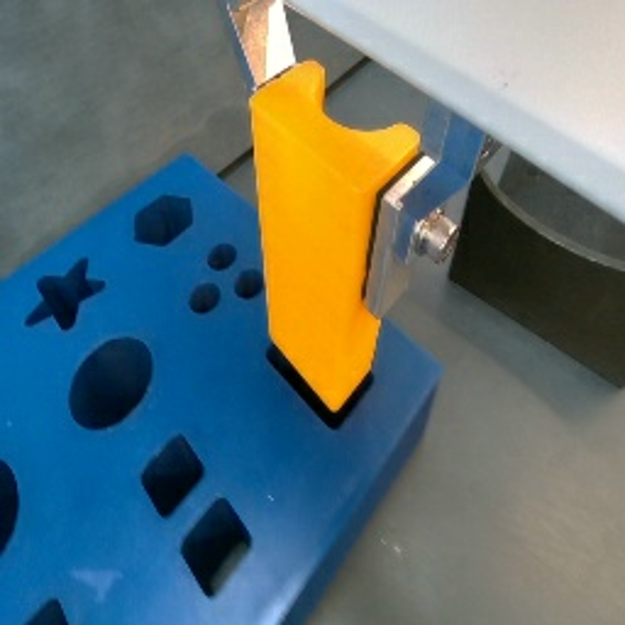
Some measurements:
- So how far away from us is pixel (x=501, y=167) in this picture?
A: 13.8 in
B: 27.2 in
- A
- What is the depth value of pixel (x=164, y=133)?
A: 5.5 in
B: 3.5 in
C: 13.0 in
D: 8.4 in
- C
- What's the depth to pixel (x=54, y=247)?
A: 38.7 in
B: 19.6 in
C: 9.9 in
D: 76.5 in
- C
